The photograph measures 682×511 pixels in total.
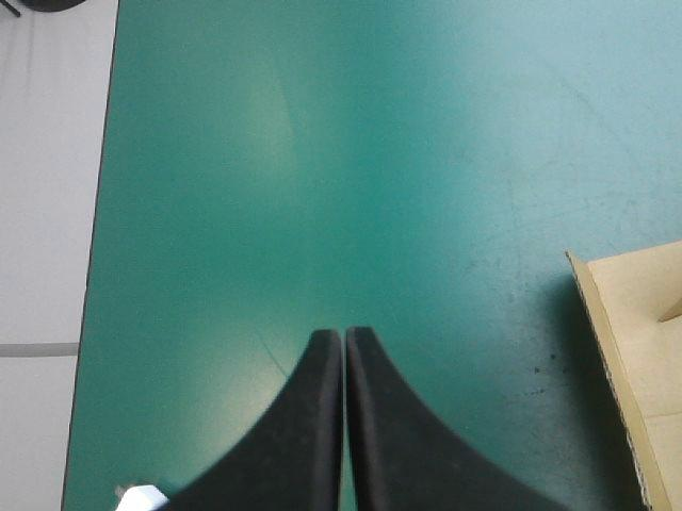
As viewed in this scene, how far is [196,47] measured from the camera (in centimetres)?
49.6

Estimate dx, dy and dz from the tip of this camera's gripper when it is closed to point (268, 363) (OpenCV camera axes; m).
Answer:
(-0.054, 0.070, 0.280)

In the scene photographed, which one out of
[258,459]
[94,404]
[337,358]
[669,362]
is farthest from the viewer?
[94,404]

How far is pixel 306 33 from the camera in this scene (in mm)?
465

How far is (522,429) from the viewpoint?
0.34m

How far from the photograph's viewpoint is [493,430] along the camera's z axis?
0.35 meters

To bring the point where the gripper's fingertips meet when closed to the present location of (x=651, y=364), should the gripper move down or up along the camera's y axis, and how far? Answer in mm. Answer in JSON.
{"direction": "down", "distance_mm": 52}

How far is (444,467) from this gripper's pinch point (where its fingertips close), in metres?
0.06

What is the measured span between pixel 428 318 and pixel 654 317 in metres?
0.14

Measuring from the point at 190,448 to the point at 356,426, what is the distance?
1.167ft

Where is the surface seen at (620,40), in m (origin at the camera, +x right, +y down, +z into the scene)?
(0.206, -0.137, 0.387)

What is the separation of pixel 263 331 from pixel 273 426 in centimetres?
33.5

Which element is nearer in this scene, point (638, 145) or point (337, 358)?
point (337, 358)

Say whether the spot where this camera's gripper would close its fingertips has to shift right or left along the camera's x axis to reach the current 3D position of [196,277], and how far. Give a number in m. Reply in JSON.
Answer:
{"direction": "left", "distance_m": 0.117}

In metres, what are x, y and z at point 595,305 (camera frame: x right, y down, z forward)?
(0.161, 0.047, 0.332)

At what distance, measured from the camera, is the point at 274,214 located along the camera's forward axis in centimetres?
43.0

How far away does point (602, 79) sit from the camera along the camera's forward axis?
1.258 ft

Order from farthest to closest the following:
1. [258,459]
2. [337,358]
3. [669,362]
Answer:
1. [669,362]
2. [337,358]
3. [258,459]

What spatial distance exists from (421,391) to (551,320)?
9.9cm

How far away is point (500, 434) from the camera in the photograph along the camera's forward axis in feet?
1.13

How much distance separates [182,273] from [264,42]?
21.8cm

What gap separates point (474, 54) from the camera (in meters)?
0.42

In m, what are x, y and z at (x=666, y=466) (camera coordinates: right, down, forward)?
(0.195, 0.141, 0.315)

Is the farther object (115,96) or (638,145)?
(115,96)

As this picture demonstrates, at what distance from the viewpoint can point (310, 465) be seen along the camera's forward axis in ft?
0.22

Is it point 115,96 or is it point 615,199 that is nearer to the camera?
point 615,199
